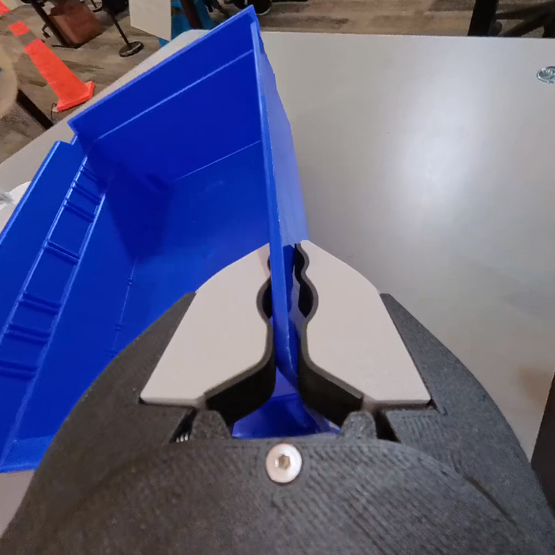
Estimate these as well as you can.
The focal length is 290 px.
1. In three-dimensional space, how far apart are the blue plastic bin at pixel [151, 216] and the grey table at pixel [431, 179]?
The blue plastic bin at pixel [151, 216] and the grey table at pixel [431, 179] sit about 29.3 centimeters from each other.
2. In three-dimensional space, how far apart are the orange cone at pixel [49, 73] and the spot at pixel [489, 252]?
The orange cone at pixel [49, 73] and the spot at pixel [489, 252] sit about 311.6 centimeters from each other.
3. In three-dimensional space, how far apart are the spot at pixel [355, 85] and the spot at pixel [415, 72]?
The spot at pixel [355, 85] and the spot at pixel [415, 72] sit about 7.5 centimeters from each other.
